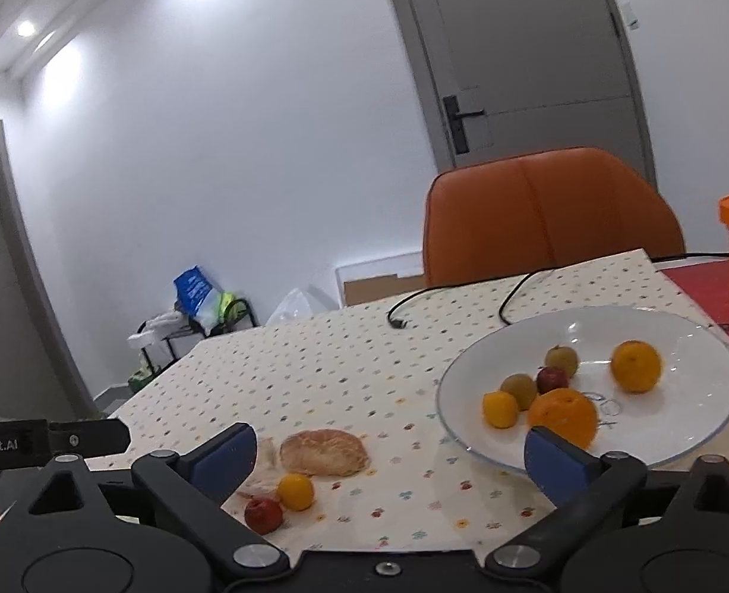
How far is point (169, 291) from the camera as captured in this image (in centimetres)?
222.5

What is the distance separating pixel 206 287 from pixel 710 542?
7.069 ft

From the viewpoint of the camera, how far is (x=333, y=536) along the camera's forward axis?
0.23 meters

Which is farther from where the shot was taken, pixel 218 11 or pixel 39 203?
pixel 39 203

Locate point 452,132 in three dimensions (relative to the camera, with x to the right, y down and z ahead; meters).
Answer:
(0.336, -0.643, 1.636)

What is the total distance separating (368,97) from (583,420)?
170.2 cm

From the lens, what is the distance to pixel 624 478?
71 mm

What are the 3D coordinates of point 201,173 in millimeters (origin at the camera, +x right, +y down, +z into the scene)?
(-774, -586, 1961)

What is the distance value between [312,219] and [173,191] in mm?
757

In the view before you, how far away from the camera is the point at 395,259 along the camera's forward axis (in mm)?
1857

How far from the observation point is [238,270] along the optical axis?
207.3 cm

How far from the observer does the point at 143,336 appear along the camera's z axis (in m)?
2.02

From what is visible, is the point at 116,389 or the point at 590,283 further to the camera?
the point at 116,389

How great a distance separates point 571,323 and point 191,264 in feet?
6.84

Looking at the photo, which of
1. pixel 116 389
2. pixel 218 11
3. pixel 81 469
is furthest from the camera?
pixel 116 389

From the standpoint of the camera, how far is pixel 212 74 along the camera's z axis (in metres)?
1.78

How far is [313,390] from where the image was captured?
43.3 cm
